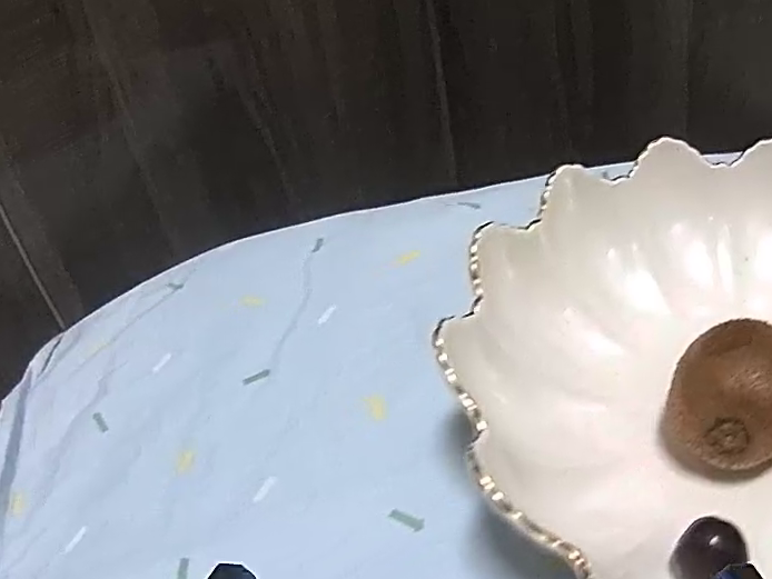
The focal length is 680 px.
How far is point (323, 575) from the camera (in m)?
0.260
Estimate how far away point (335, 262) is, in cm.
39.9
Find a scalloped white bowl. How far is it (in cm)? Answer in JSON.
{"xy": [715, 238], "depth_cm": 34.1}
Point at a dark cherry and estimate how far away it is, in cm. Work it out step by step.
Pixel: (706, 551)
Endpoints: (673, 577), (737, 528)
Size in the image = √((737 − 673)² + (577 − 528)²) = 81 px
True size ≈ 2.8 cm
Distance from the camera = focal length × true size / size in the image = 680 × 2.8 / 81 = 23.5 cm
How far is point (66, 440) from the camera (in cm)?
31.3
